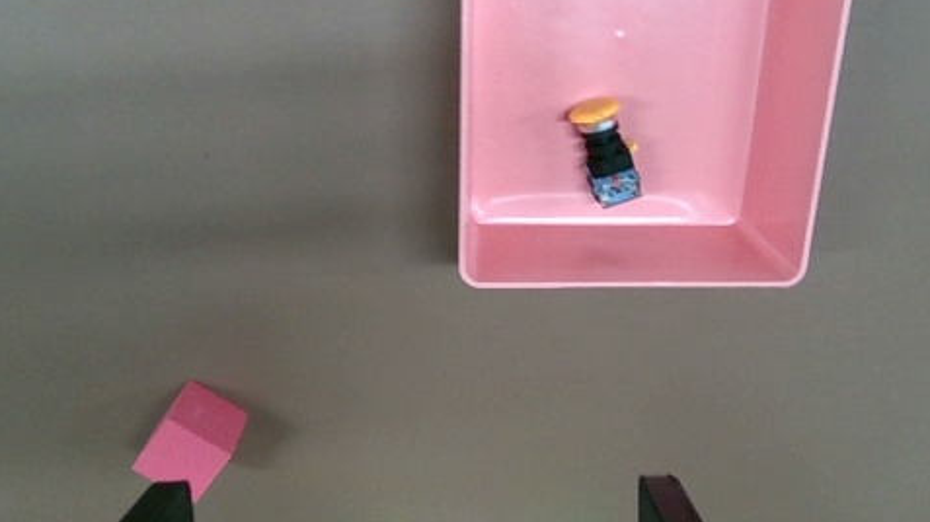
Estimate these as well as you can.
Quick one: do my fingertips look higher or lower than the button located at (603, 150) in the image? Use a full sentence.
The fingertips are lower in the image.
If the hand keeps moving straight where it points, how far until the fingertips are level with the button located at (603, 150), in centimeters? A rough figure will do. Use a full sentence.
Measured along the approach axis, the fingertips are short of the button located at (603, 150) by 41 centimeters.
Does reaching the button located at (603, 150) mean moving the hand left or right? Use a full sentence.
The button located at (603, 150) lies to the gripper's right.
